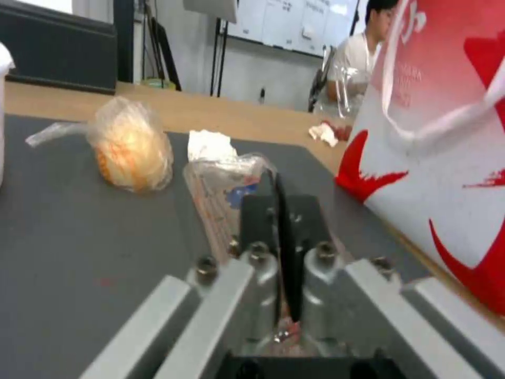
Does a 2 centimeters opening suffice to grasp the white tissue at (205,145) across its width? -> no
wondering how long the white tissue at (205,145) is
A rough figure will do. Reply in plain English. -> My estimate is 6 centimeters.
